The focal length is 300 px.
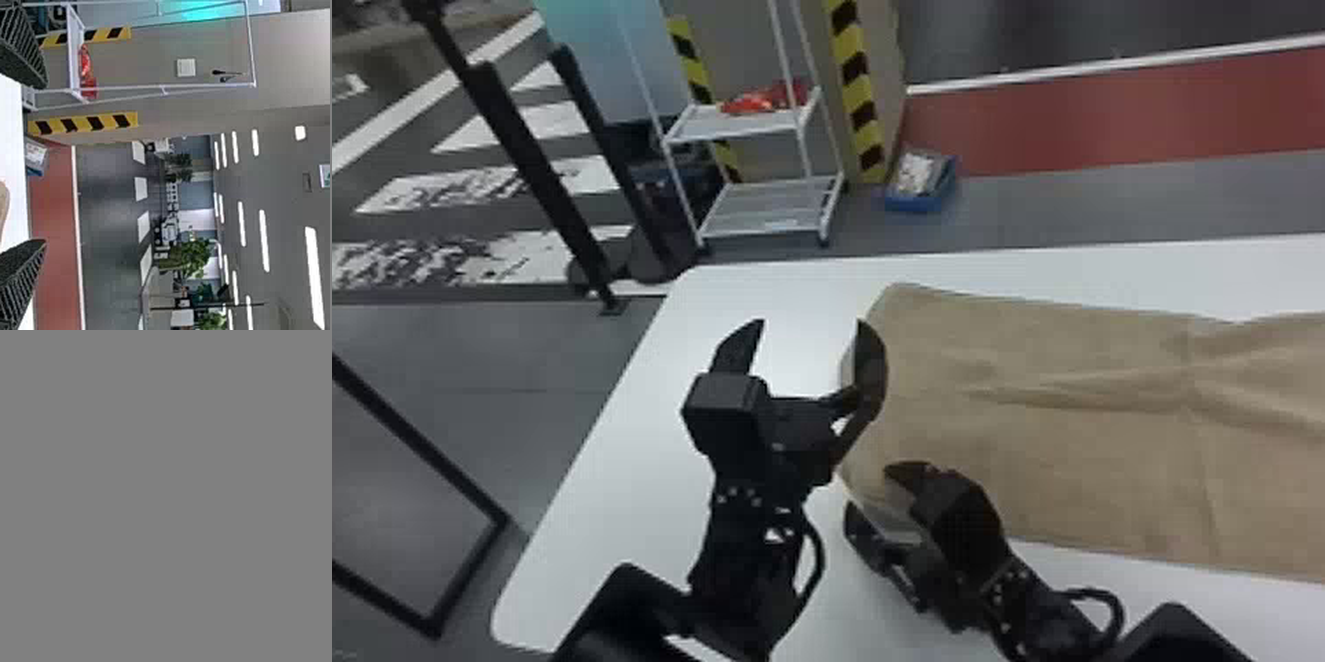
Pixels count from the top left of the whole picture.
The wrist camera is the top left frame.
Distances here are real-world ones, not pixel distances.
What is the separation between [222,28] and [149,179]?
696.8 centimetres

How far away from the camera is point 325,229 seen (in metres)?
3.477

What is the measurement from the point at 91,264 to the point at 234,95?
252.4 centimetres

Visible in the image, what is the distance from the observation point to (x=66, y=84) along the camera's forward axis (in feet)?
6.950

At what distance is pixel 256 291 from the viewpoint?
7179 millimetres

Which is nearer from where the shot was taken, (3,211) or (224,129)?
(3,211)

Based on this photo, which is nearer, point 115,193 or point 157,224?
point 115,193

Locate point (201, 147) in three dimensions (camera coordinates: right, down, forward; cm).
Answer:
(117.5, -55.7, 962.6)

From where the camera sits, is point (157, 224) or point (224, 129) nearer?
point (224, 129)

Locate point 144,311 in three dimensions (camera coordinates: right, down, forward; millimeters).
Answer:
(-418, 3077, 6242)

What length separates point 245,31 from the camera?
81.07 inches

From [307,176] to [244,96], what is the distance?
7.591 feet

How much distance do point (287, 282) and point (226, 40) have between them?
172.17 inches

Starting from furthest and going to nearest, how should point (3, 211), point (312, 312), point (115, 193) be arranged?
point (115, 193) → point (312, 312) → point (3, 211)

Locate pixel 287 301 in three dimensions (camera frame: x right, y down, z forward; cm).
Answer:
(206.9, 230.2, 498.0)

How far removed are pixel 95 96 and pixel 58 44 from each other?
556 mm

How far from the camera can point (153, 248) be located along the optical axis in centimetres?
866.3

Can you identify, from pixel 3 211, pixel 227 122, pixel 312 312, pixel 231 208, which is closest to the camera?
pixel 3 211

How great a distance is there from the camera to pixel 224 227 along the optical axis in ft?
27.892

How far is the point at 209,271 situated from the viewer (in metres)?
9.437

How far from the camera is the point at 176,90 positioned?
204.9 centimetres

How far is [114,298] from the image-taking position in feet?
13.885

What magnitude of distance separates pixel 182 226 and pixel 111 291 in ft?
18.429
